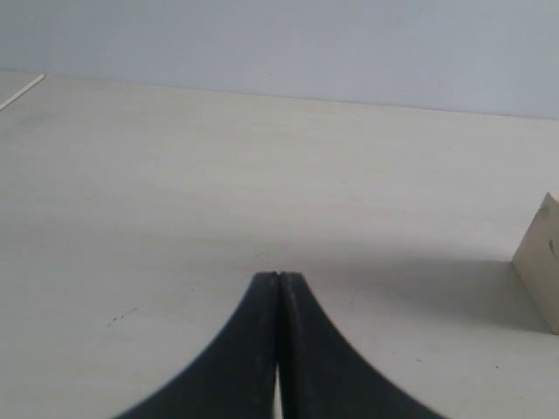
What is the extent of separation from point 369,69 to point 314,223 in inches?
12.90

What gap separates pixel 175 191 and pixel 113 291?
140mm

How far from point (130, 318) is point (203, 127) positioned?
1.028 feet

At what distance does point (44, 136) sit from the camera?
52.4 centimetres

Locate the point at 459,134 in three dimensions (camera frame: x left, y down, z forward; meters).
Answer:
(-0.258, -0.078, 0.613)

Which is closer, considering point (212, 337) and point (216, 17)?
point (212, 337)

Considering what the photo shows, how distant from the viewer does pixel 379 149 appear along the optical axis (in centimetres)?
55.9

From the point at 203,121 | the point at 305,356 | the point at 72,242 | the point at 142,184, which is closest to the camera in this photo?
the point at 305,356

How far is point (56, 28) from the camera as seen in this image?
63.2cm

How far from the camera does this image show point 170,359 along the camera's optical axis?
0.961 ft

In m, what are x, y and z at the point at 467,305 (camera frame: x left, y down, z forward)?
(-0.152, 0.093, 0.348)

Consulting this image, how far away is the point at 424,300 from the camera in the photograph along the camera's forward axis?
35.0 centimetres

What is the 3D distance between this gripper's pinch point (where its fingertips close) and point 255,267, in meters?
0.25

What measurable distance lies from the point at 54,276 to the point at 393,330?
26.7 centimetres

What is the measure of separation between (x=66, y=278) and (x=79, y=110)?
0.32m

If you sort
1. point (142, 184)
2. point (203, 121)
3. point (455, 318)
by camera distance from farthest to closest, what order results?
1. point (203, 121)
2. point (142, 184)
3. point (455, 318)

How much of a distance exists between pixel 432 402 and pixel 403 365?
2.9cm

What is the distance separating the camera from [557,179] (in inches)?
20.76

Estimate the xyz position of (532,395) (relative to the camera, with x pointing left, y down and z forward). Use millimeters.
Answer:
(-169, 137, 287)

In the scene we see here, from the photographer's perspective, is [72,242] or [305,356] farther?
[72,242]

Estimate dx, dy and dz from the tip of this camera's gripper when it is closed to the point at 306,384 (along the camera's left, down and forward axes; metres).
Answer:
(-0.003, -0.002, -0.053)

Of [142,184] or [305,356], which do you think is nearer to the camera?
[305,356]

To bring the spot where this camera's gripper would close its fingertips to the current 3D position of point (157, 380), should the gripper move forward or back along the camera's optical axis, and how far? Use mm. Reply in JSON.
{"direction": "forward", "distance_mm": 160}

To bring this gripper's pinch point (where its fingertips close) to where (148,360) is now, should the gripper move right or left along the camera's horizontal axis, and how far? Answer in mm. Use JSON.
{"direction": "left", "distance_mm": 89}

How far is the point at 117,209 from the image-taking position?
16.52 inches

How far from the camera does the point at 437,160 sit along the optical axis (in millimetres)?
548

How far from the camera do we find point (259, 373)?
0.07m
